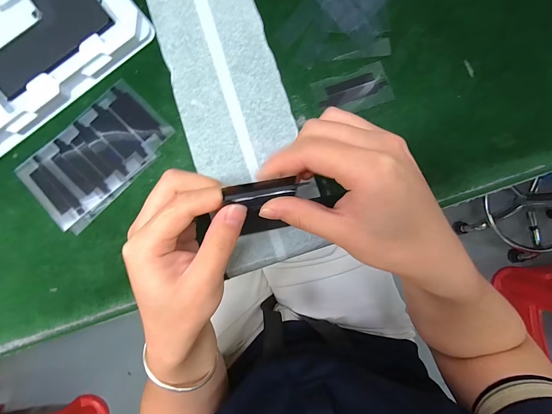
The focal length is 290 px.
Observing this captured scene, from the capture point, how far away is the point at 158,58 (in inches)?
9.63

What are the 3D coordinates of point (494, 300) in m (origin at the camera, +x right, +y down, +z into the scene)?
(0.172, 0.074, 0.224)

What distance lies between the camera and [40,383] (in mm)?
1001

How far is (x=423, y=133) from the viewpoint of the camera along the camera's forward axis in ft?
0.803

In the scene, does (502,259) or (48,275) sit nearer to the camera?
(48,275)

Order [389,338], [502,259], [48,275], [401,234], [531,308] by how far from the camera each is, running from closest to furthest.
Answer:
[401,234], [48,275], [389,338], [531,308], [502,259]

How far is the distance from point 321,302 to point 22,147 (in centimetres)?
37.1

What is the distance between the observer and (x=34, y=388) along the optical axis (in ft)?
3.246

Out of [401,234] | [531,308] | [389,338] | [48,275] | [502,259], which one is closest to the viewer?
[401,234]

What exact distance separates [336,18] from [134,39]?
0.173m

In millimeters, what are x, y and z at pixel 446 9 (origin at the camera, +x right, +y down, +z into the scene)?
(151, -175, 254)

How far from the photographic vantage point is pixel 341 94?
0.246m

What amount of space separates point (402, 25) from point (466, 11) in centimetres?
6.4

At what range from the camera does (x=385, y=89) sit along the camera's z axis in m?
0.248

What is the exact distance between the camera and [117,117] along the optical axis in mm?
238

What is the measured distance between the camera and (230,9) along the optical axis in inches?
9.82

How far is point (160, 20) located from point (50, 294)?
245 millimetres

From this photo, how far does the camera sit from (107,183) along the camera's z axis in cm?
23.4

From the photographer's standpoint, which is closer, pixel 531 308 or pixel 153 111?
pixel 153 111

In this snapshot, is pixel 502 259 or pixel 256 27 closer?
pixel 256 27

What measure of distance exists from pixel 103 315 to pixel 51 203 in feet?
0.328

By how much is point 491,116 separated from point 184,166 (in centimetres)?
26.9

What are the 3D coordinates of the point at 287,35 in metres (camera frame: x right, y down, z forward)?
(0.010, -0.150, 0.249)
